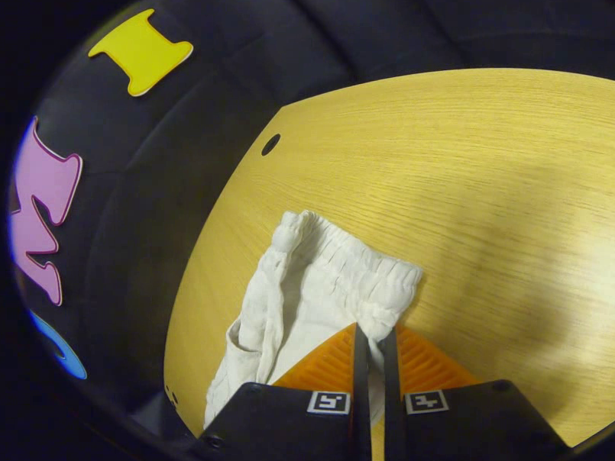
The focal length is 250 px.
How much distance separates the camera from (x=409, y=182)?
0.532ft

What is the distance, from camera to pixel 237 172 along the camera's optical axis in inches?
20.87

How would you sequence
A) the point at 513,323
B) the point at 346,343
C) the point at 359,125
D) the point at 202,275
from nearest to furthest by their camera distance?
the point at 513,323 → the point at 346,343 → the point at 359,125 → the point at 202,275

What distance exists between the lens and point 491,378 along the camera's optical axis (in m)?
0.073

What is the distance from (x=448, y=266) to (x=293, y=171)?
0.241 m

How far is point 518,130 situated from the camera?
105 millimetres

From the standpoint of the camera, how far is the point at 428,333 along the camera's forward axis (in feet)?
0.364

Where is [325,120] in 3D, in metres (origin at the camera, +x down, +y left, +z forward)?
(-0.184, -0.019, 0.328)

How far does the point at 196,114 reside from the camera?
0.441 m

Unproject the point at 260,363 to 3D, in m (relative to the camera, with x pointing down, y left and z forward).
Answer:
(0.130, 0.050, 0.184)

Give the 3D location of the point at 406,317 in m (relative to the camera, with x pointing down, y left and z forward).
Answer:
(0.061, -0.057, 0.130)

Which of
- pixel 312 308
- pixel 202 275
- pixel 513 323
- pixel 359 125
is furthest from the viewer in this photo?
pixel 202 275

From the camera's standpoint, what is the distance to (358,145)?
9.17 inches

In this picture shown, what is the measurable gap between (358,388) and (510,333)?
3.08 inches

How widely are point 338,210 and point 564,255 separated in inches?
6.73

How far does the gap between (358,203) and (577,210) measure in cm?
15.7

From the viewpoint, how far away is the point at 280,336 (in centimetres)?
18.2

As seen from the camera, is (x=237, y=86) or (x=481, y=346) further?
(x=237, y=86)

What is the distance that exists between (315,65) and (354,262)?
60.3 cm

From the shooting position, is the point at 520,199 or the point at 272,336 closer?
the point at 520,199

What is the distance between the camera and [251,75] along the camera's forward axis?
1.553ft

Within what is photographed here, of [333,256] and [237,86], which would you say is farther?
[237,86]

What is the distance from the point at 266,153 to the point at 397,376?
438mm
